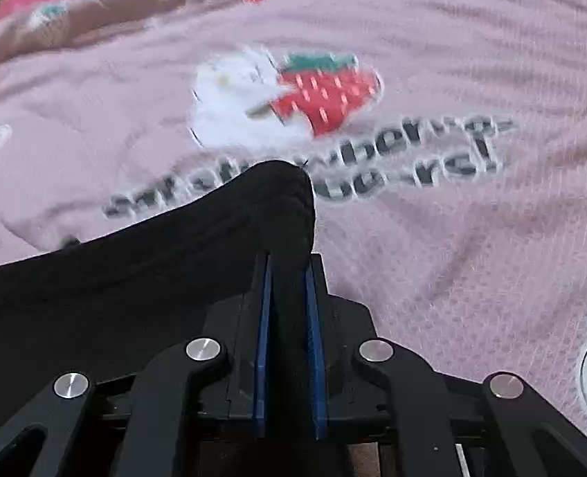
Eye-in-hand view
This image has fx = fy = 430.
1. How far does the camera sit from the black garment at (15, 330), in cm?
16.3cm
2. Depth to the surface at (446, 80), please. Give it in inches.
10.2in
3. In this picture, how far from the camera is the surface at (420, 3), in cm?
34.5cm
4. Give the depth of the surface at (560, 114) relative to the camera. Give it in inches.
8.3in
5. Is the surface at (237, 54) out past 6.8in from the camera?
yes
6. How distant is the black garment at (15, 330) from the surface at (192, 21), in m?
0.405m
